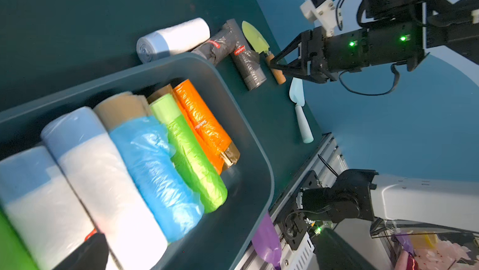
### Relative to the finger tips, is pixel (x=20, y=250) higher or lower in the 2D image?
Lower

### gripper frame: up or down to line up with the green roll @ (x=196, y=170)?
Down

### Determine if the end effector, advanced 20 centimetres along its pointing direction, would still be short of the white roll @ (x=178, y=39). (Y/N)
Y

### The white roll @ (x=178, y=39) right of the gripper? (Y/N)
N

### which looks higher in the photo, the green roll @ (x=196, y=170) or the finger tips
The green roll @ (x=196, y=170)

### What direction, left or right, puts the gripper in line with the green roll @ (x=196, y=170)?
Left

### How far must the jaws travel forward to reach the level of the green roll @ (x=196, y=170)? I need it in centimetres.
13.5 centimetres

